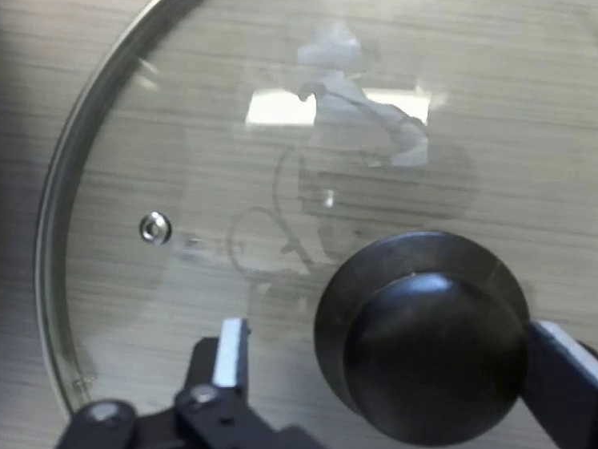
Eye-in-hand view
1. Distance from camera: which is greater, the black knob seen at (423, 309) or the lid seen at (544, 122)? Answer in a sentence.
Of the black knob seen at (423, 309) and the lid seen at (544, 122), the camera is farther from the lid.
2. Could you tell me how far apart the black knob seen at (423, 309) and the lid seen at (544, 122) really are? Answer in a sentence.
The estimated distance from the lid seen at (544, 122) to the black knob seen at (423, 309) is 8.1 cm.
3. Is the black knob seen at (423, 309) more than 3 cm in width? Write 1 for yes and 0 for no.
1
